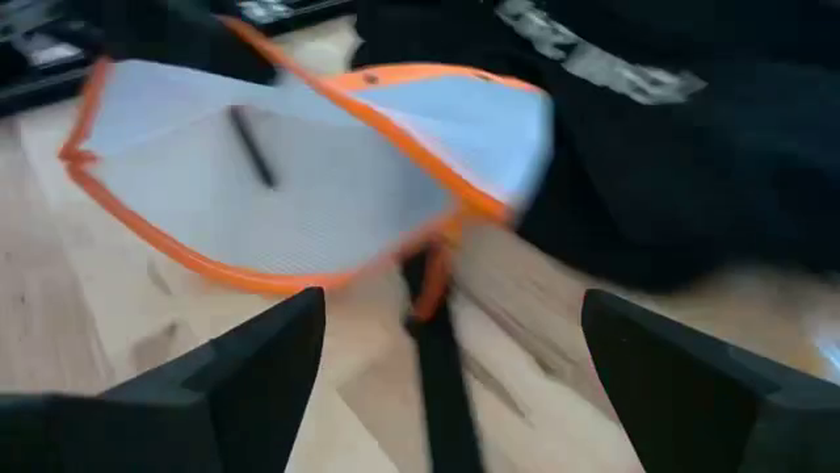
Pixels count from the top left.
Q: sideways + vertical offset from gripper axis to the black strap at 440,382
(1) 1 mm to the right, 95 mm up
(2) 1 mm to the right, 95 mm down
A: 2
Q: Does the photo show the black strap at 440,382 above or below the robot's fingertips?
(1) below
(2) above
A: 1
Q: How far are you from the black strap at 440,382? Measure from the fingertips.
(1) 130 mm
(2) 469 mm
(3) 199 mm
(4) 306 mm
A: 1
